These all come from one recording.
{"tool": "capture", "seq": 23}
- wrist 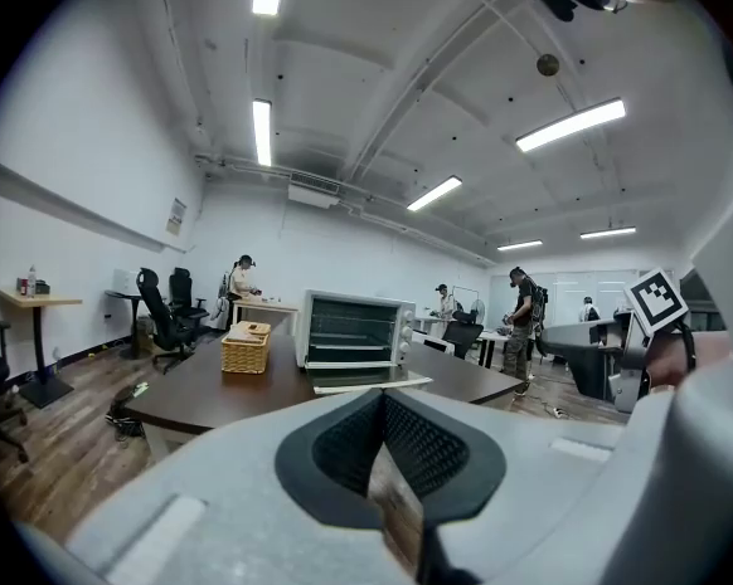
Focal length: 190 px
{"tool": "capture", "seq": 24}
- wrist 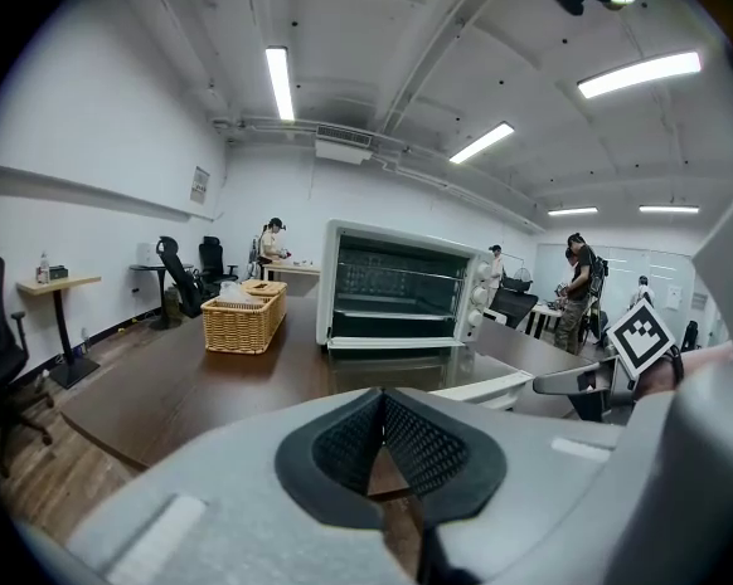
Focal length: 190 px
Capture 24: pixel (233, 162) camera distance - 2.99 m.
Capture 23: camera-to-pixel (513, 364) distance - 1.87 m.
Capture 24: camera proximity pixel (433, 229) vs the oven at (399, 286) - The oven at (399, 286).
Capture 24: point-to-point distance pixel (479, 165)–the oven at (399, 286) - 4.84 m.
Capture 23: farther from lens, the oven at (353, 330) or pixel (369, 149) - Pixel (369, 149).
